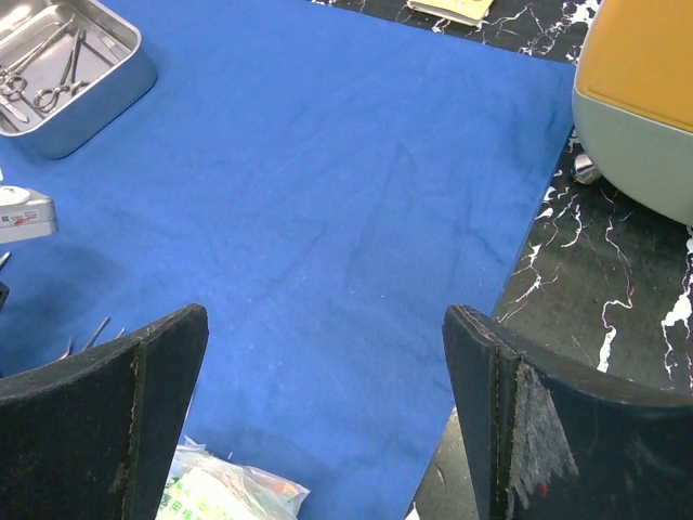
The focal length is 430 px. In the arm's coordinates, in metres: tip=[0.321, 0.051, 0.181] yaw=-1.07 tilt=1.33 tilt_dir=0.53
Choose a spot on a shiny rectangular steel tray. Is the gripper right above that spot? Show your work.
Shiny rectangular steel tray: at (109, 76)
Going straight down, the gripper lands at: (363, 387)
Gap right in the image ≈ -0.224 m
Gap up in the image ≈ 0.280 m
Image right, in the arm's axes = (cos(yaw), sin(yaw)) = (cos(-1.07), sin(-1.07)) = (0.480, -0.877)
Image up, in the arm's axes = (-sin(yaw), cos(yaw)) = (0.877, 0.480)
Move = gap right × image right + gap up × image up = -0.224 × (0.480, -0.877) + 0.280 × (0.877, 0.480) = (0.138, 0.331) m
New position = tip + move = (0.321, 0.051) + (0.138, 0.331) = (0.459, 0.382) m
Distance to move = √(0.138² + 0.331²) = 0.359 m
Lined up (within 0.02 m)? 0.359 ≥ 0.02, so no
